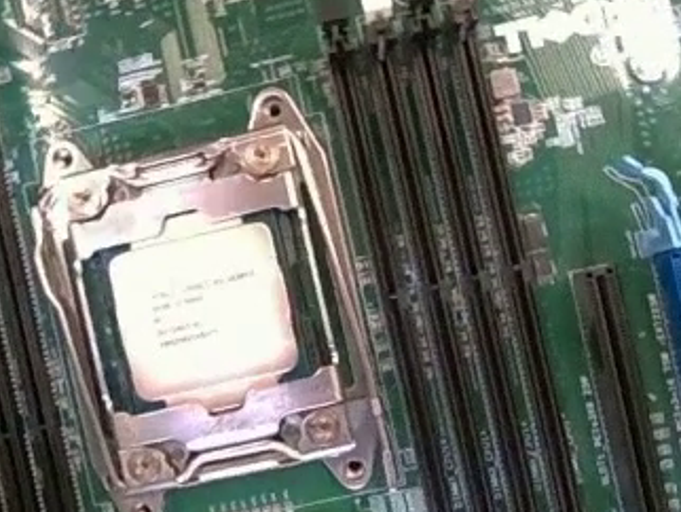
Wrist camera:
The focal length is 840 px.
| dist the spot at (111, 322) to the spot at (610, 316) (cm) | 12.2 |
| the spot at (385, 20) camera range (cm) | 20.1 |
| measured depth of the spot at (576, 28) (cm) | 21.7 |
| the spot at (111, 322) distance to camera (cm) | 20.8 |
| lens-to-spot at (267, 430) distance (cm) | 20.3 |
